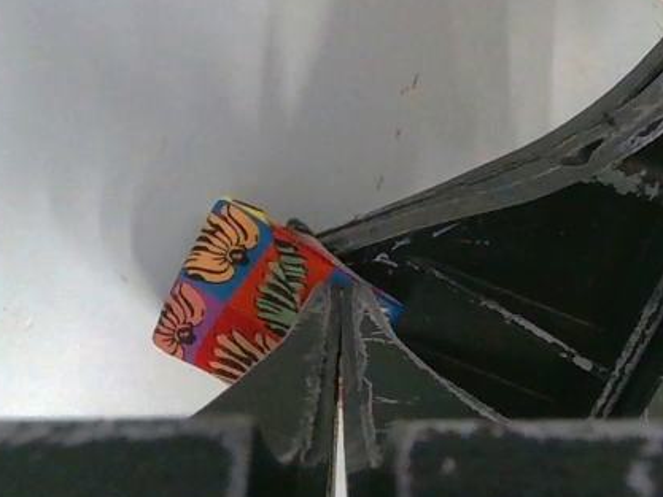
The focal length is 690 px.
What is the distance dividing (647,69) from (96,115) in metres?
0.122

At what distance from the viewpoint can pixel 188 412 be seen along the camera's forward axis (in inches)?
6.86

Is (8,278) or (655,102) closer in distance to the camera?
(655,102)

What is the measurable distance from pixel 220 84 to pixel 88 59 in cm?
3.1

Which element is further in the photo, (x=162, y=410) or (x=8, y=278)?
(x=162, y=410)

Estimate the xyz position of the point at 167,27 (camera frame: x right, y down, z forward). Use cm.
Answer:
(-3.9, -5.3, 16.1)

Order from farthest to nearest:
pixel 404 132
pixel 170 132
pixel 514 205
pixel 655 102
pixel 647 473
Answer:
pixel 404 132
pixel 170 132
pixel 514 205
pixel 655 102
pixel 647 473

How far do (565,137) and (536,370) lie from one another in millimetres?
51

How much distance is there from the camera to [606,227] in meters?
0.138

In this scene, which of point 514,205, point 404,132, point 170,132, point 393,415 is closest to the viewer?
point 393,415

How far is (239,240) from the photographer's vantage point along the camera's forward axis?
0.495 ft

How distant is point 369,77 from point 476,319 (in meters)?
0.078

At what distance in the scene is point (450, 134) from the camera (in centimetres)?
20.6

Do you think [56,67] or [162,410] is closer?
[56,67]

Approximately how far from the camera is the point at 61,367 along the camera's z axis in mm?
158

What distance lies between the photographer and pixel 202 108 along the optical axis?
0.167m

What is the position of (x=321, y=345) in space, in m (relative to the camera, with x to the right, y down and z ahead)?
(-0.001, 0.014, 0.104)

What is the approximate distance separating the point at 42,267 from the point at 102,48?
0.051 m

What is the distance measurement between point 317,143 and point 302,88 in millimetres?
15

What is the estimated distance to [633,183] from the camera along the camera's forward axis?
12.5 cm

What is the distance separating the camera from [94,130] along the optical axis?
0.510ft

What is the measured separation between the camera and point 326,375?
0.307ft

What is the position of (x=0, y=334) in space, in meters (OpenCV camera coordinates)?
(-0.072, 0.018, 0.151)
